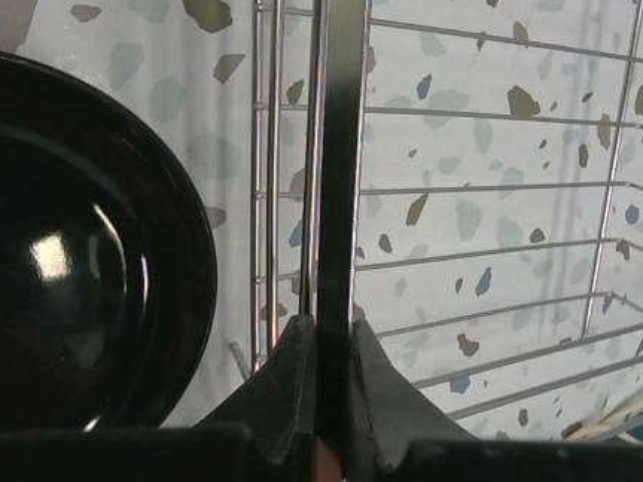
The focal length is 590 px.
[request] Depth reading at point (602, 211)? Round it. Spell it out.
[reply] Thirty-four centimetres
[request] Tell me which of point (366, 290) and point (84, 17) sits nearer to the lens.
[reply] Point (84, 17)
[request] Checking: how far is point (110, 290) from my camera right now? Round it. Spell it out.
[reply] Twenty centimetres
